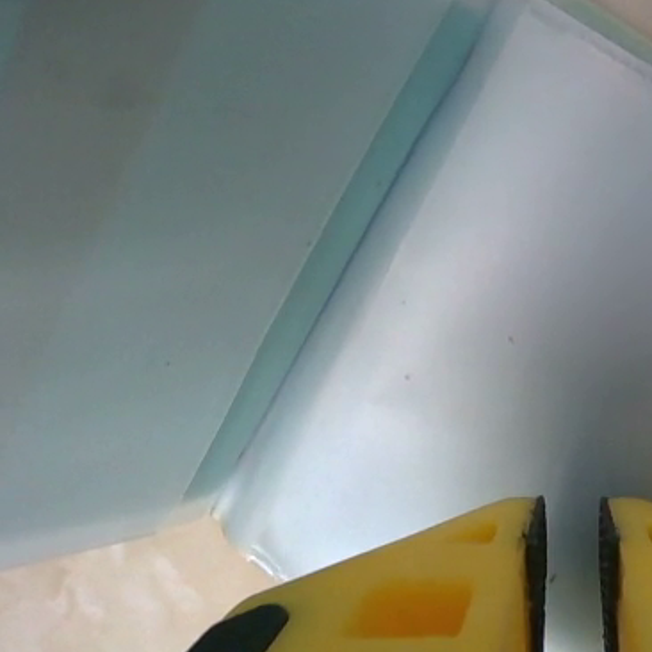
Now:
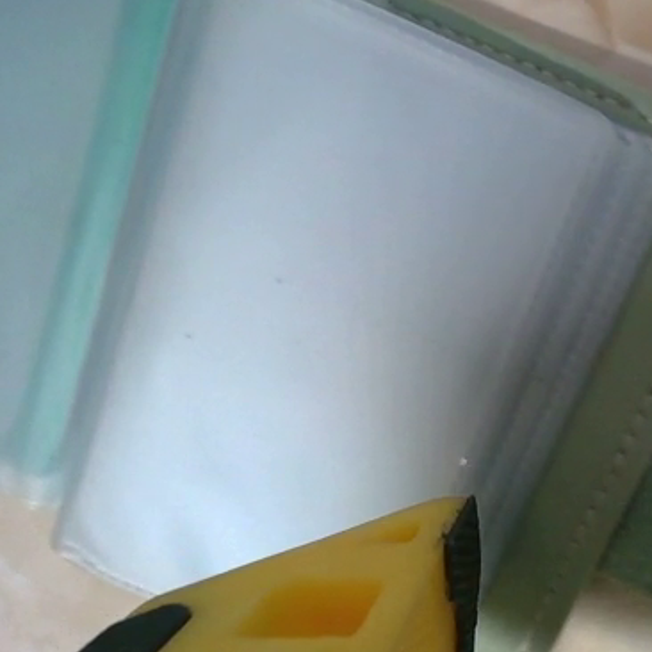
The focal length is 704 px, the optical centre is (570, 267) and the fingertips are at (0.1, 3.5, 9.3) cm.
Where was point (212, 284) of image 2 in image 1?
[449, 331]
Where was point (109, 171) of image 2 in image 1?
[361, 206]
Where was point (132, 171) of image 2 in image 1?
[384, 208]
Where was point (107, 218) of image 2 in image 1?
[348, 250]
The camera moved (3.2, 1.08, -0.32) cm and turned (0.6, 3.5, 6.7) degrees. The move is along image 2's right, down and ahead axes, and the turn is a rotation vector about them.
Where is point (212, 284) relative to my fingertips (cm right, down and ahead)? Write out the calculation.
Same point in image 1: (449, 331)
Lens distortion: small
Corrected for the turn = (449, 331) rotated by (-0.6, -3.5, -6.7) degrees = (413, 356)
Shift in x = 413 - 212 = 201 px
Pixels from centre = 413 - 570 = -157 px
Depth = (focal length * move right - pixels from centre * move ahead) / shift = (704 * 3.2 - (-157) * (-0.32)) / 201 = (2252.8 - 50.24) / 201 = 2202.56 / 201 = 11.0 cm
Right of the camera = (x - centre x) * depth / focal length = (212 - 570) * 11.0 / 704 = -5.6 cm
Down from the camera = (y - centre y) * depth / focal length = (284 - 267) * 11.0 / 704 = 0.3 cm
Offset = (right, down, depth) - fingertips = (-5.6, 0.3, 11.0) - (0.1, 3.5, 9.3) = (-5.7, -3.2, 1.7) cm
Between the fingers? no
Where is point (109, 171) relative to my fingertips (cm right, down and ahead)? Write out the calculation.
Same point in image 1: (361, 206)
Lens distortion: small
Corrected for the turn = (361, 206) rotated by (-0.6, -3.5, -6.7) degrees = (308, 240)
Shift in x = 308 - 109 = 199 px
Pixels from centre = 308 - 570 = -262 px
Depth = (focal length * move right - pixels from centre * move ahead) / shift = (704 * 3.2 - (-262) * (-0.32)) / 199 = (2252.8 - 83.84) / 199 = 2168.96 / 199 = 10.9 cm
Right of the camera = (x - centre x) * depth / focal length = (109 - 570) * 10.9 / 704 = -7.1 cm
Down from the camera = (y - centre y) * depth / focal length = (171 - 267) * 10.9 / 704 = -1.5 cm
Offset = (right, down, depth) - fingertips = (-7.1, -1.5, 10.9) - (0.1, 3.5, 9.3) = (-7.2, -5.0, 1.6) cm
Between the fingers? no
